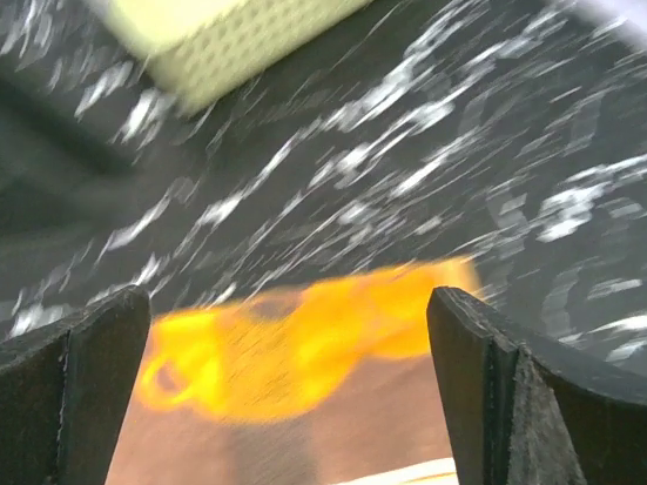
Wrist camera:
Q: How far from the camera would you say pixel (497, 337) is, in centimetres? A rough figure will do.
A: 10 centimetres.
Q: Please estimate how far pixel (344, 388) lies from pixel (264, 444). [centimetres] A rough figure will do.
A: 6 centimetres.
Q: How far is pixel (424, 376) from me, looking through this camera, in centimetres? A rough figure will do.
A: 31 centimetres.
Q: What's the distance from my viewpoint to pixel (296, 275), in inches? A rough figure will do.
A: 14 inches.
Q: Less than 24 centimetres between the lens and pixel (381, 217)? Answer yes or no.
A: No.
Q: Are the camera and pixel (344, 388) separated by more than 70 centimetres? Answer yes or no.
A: No.
